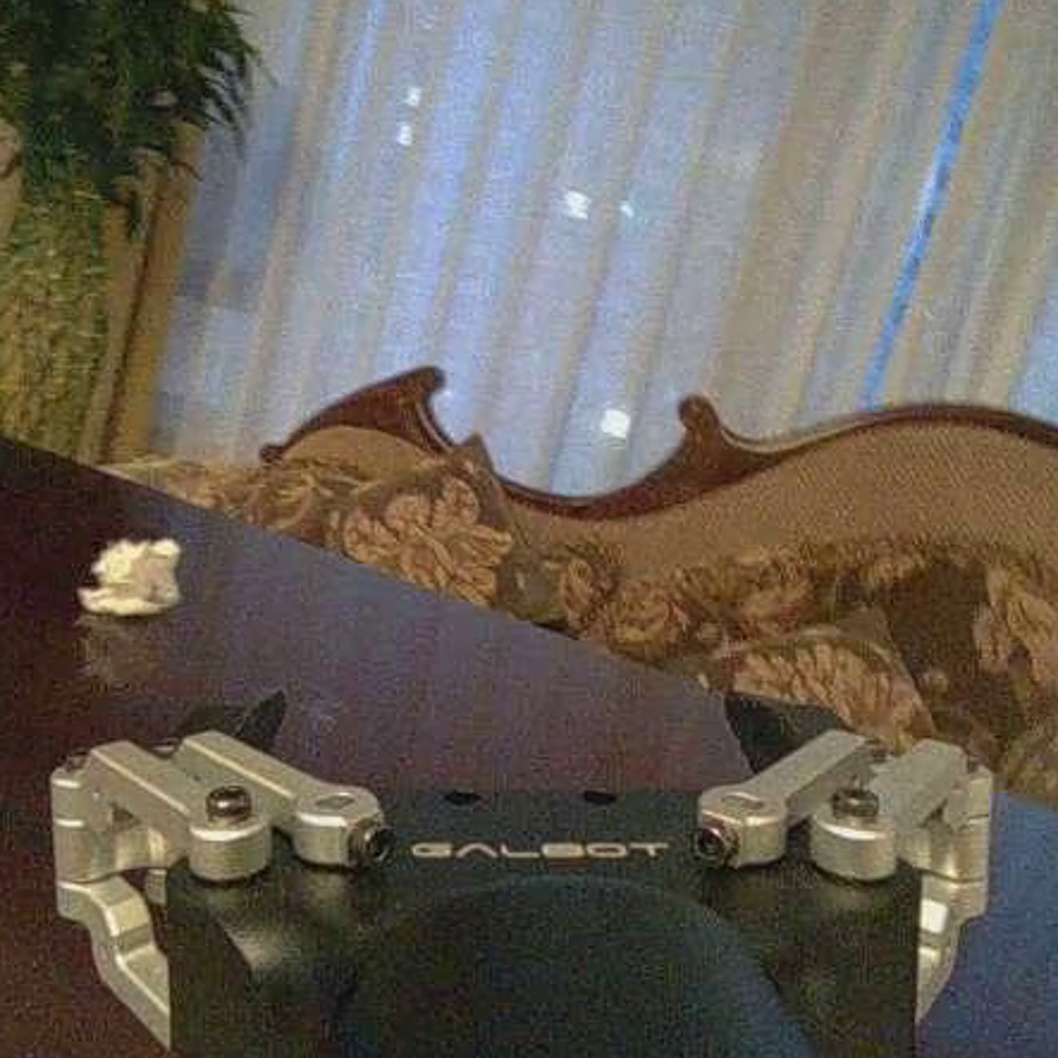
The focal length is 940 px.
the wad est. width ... 4 cm
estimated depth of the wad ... 46 cm
